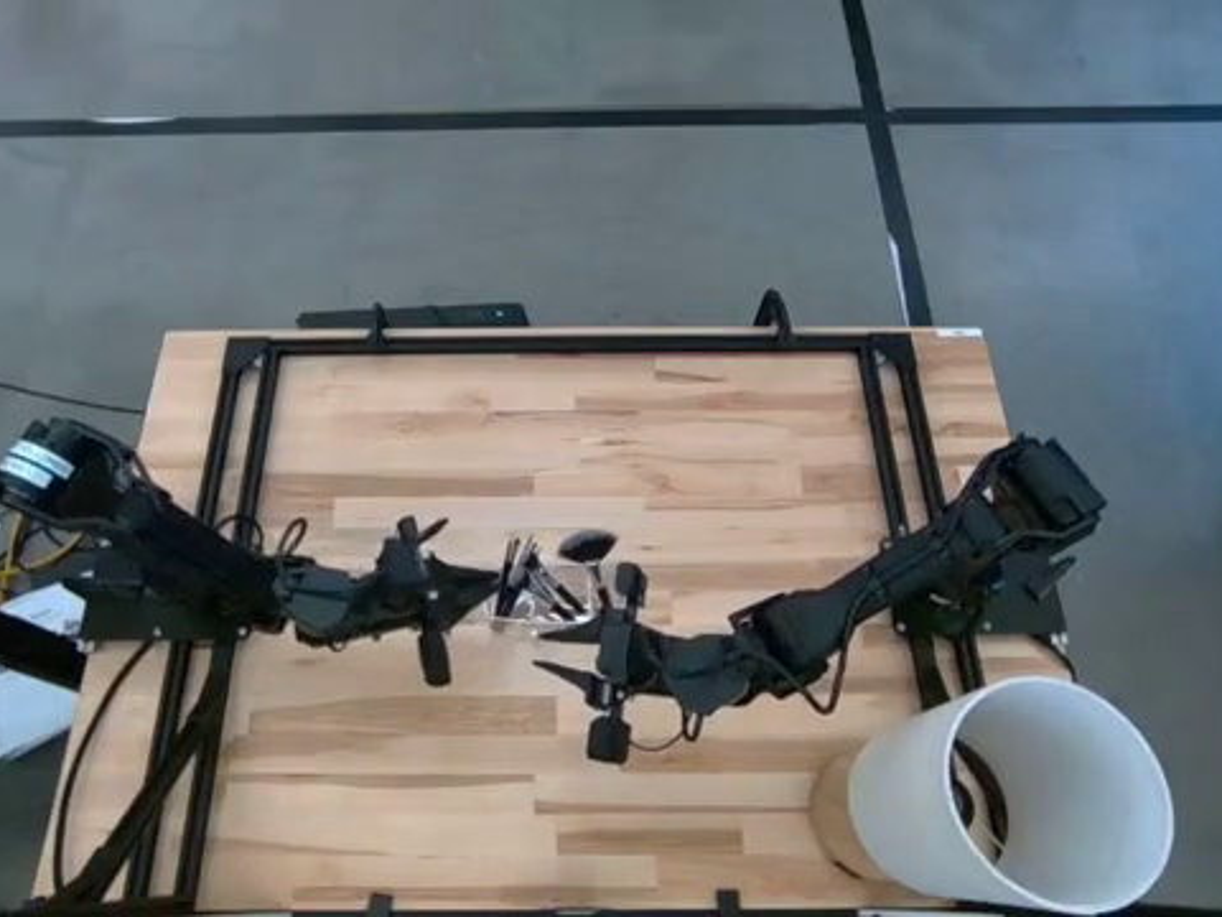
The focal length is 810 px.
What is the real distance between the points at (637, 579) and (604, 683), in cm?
10.3
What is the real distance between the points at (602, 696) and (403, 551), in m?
0.242
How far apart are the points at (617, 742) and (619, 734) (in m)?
0.007
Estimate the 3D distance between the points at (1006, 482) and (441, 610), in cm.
54.5
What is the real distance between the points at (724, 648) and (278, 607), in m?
0.442
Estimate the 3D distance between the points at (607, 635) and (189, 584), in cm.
47.8
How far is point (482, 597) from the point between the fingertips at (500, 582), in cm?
2.8
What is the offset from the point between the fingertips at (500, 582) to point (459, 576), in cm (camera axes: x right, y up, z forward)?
-4.3, 0.7, -1.3
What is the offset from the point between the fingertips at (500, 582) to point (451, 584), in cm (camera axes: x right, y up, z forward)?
-5.3, -0.3, -0.1
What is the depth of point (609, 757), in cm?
72.4
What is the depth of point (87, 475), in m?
0.708
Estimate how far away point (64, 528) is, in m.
0.680
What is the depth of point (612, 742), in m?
0.727
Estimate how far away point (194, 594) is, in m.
0.902
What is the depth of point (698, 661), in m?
0.658
